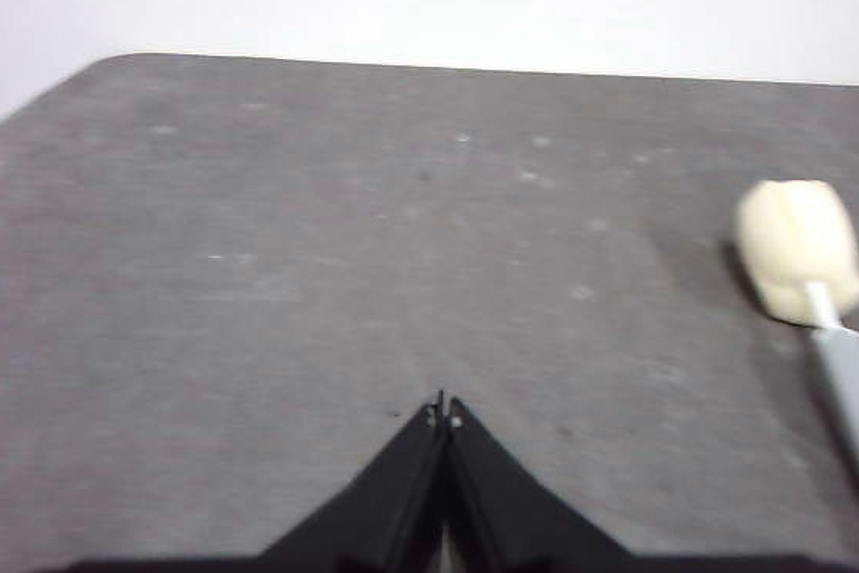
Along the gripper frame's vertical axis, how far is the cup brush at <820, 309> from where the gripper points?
Down 6.4 cm
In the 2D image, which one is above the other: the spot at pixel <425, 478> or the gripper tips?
The gripper tips
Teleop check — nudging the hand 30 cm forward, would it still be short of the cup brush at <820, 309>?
No
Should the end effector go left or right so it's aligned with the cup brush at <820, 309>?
Right
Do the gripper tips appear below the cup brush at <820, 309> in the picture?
Yes
